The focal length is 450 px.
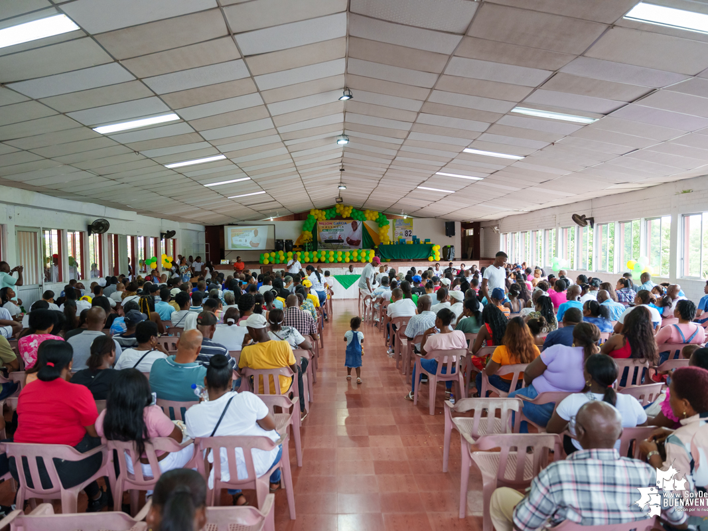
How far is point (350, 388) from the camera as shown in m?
5.59

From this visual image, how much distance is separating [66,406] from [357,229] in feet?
64.2

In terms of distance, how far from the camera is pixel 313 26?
168 inches

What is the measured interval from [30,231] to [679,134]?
1171 centimetres

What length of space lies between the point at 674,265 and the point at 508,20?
845 cm

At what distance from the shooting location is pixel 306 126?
25.1 ft

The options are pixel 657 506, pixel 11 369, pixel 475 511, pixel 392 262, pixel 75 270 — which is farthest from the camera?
pixel 392 262

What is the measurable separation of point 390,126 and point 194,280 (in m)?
7.80

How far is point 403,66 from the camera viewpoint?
5091 millimetres

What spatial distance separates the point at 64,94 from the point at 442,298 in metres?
5.02

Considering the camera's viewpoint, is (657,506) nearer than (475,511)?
Yes

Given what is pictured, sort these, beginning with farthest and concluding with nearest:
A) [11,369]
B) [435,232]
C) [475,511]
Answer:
[435,232], [11,369], [475,511]

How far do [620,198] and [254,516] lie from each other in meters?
12.5

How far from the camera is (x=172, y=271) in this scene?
14651mm

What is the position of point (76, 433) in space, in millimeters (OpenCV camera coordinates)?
(-1497, 904, 2393)

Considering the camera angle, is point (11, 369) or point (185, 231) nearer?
point (11, 369)

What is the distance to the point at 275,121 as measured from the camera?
694 centimetres

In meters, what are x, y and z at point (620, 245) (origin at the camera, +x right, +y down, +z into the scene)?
(6.99, -0.52, 12.14)

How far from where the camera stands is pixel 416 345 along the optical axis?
17.3 feet

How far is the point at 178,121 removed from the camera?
230 inches

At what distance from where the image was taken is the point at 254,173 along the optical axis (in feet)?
34.4

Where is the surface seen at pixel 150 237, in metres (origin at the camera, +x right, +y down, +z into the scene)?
(-7.41, -1.03, 16.25)
